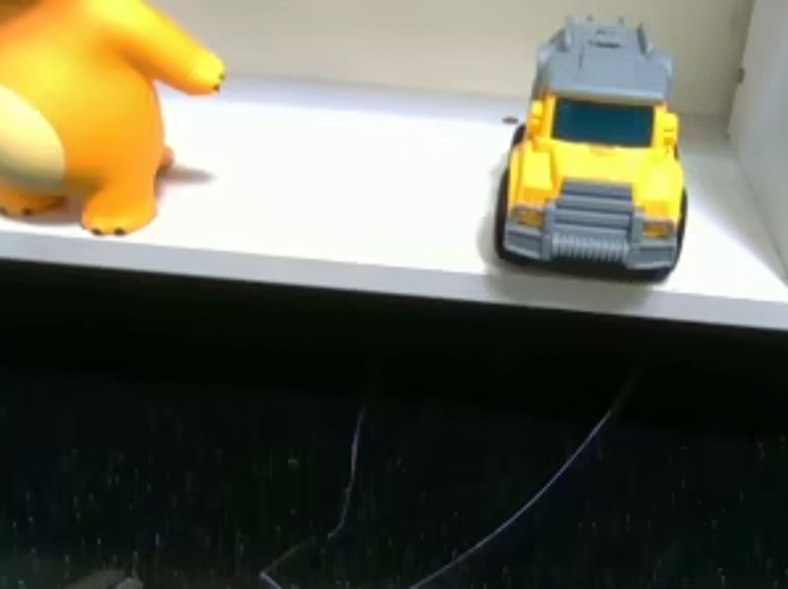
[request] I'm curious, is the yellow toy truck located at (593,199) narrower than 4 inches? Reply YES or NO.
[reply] YES.
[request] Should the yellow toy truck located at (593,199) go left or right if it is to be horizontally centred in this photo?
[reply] left
